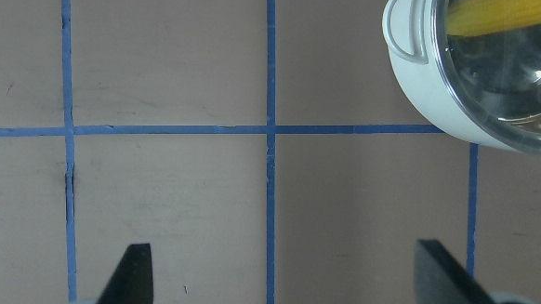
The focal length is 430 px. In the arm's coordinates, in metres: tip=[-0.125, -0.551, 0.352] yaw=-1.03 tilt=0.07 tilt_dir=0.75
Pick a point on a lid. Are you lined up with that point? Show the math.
Lid: at (486, 19)
Where the gripper would land: (261, 135)
Error right in the image ≈ 0.219 m
Error up in the image ≈ 0.123 m
Image right, in the arm's axes = (cos(yaw), sin(yaw)) = (cos(-1.03), sin(-1.03)) = (0.515, -0.857)
Image up, in the arm's axes = (-sin(yaw), cos(yaw)) = (0.857, 0.515)
Move = error right × image right + error up × image up = 0.219 × (0.515, -0.857) + 0.123 × (0.857, 0.515) = (0.218, -0.124) m
New position = tip + move = (-0.125, -0.551) + (0.218, -0.124) = (0.093, -0.675) m
Distance to move = √(0.218² + (-0.124)²) = 0.251 m
Lined up (within 0.02 m)? 0.251 ≥ 0.02, so no
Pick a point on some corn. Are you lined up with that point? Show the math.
Corn: at (507, 6)
Where the gripper would land: (261, 135)
Error right in the image ≈ 0.237 m
Error up in the image ≈ 0.134 m
Image right, in the arm's axes = (cos(yaw), sin(yaw)) = (cos(-1.03), sin(-1.03)) = (0.515, -0.857)
Image up, in the arm's axes = (-sin(yaw), cos(yaw)) = (0.857, 0.515)
Move = error right × image right + error up × image up = 0.237 × (0.515, -0.857) + 0.134 × (0.857, 0.515) = (0.237, -0.134) m
New position = tip + move = (-0.125, -0.551) + (0.237, -0.134) = (0.112, -0.685) m
Distance to move = √(0.237² + (-0.134)²) = 0.272 m
Lined up (within 0.02 m)? 0.272 ≥ 0.02, so no
